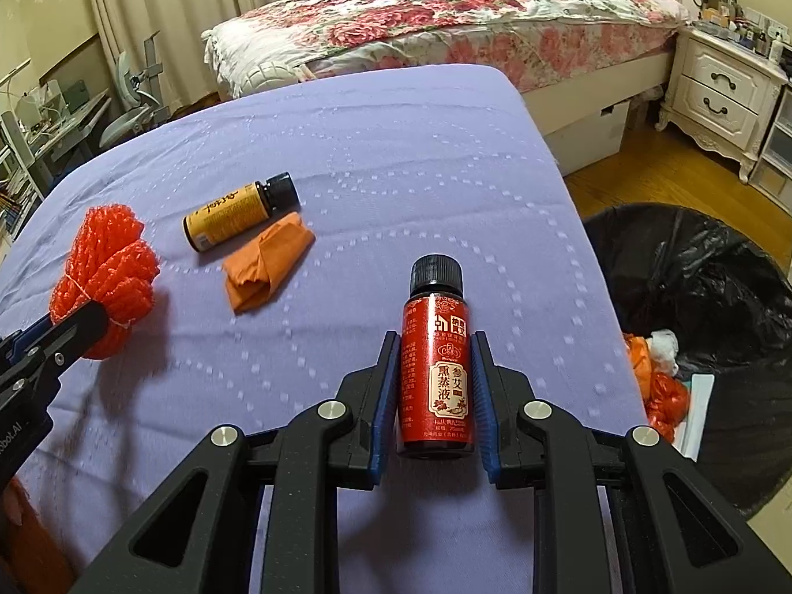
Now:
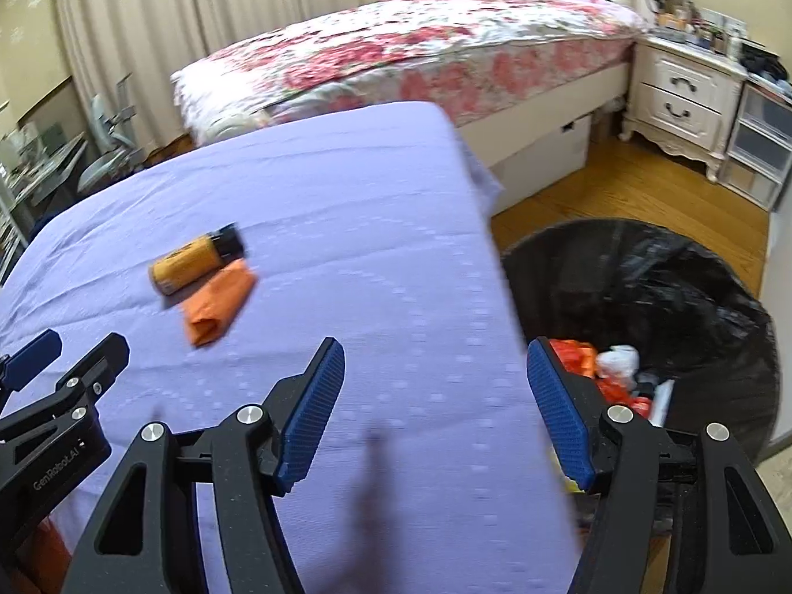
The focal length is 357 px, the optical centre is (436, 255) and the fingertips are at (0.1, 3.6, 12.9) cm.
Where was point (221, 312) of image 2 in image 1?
[271, 273]
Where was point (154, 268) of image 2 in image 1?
[188, 220]
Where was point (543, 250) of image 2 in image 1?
[605, 231]
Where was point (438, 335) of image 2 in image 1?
[537, 312]
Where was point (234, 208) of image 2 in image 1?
[282, 160]
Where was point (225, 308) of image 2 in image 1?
[276, 269]
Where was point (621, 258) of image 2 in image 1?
[678, 248]
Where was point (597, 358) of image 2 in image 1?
[646, 343]
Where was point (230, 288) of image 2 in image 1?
[282, 246]
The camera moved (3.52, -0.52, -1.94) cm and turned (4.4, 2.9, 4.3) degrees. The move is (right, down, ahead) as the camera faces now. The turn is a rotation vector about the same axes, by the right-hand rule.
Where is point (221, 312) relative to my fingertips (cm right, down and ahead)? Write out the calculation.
Match in image 1: (271, 273)
Lens distortion: too large to triangulate
Depth by eye ≈ 16.8 cm
Right of the camera ≈ -11.8 cm
Down from the camera ≈ 3.1 cm
From the fingertips = (right, down, depth) − fingertips = (-11.8, 3.1, 16.8) − (0.1, 3.6, 12.9) = (-11.9, -0.5, 3.9) cm
If I closed now, would that point be between the fingertips? no
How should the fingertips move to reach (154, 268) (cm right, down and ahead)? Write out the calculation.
Match in image 1: (188, 220)
Lens distortion: too large to triangulate
Depth by eye ≈ 18.1 cm
Right of the camera ≈ -18.7 cm
Down from the camera ≈ 0.9 cm
From the fingertips = (right, down, depth) − fingertips = (-18.7, 0.9, 18.1) − (0.1, 3.6, 12.9) = (-18.8, -2.7, 5.2) cm
If I closed now, would that point be between the fingertips? no
